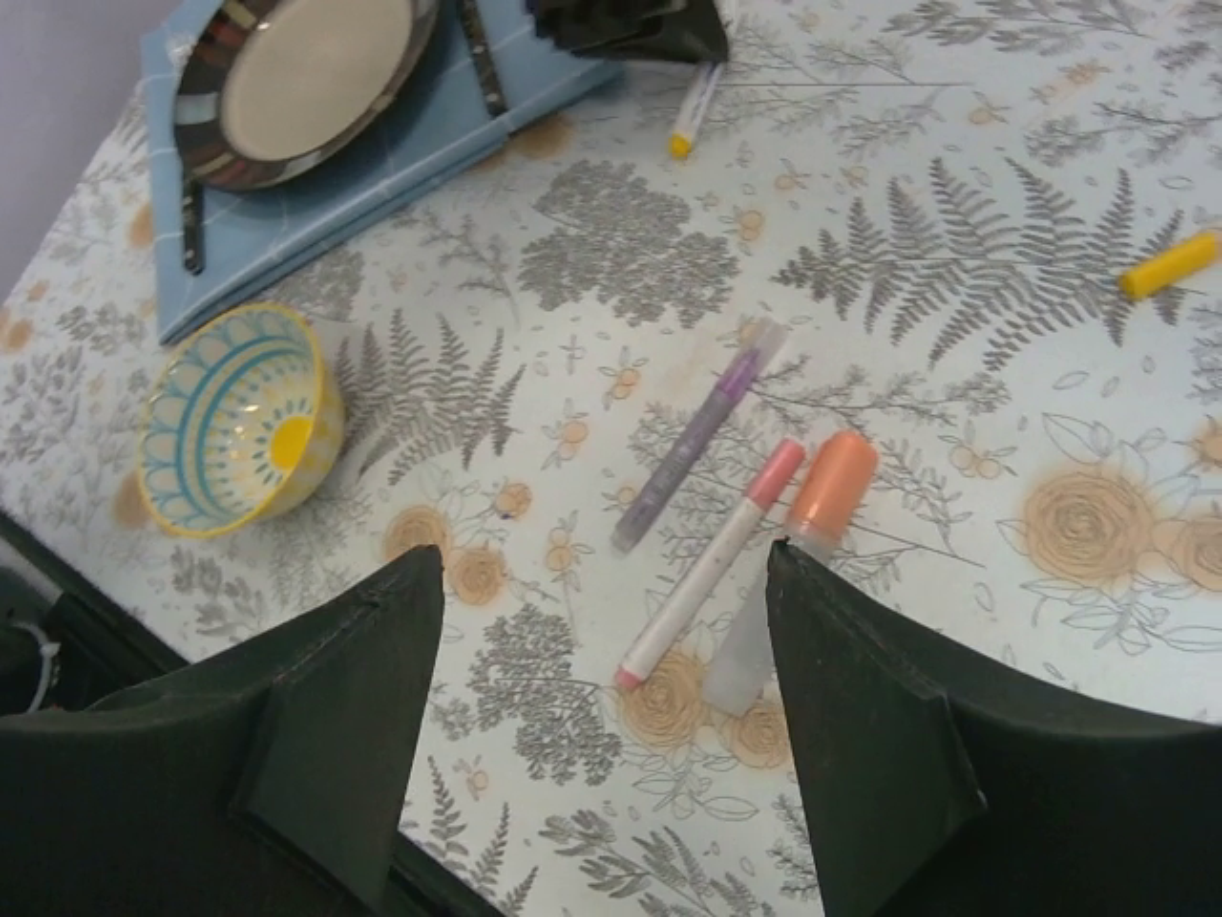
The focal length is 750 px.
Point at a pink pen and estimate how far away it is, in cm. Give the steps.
Location: (680, 606)
Edges: (621, 687), (799, 445)
Apparent span = sqrt((799 - 621)^2 + (687 - 445)^2) = 300 px
True span: about 12.3 cm
Distance = focal length * true span / apparent span = 750 * 12.3 / 300 = 30.8 cm
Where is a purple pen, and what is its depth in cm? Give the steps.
Location: (766, 339)
Edges: (620, 551), (775, 323)
Apparent span = sqrt((775 - 620)^2 + (551 - 323)^2) = 276 px
True span: about 12.3 cm
Distance = focal length * true span / apparent span = 750 * 12.3 / 276 = 33.4 cm
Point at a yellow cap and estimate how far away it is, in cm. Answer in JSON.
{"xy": [1190, 256], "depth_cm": 27.6}
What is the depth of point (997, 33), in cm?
34.1
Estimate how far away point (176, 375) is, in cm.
40.0
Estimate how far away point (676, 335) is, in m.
0.35
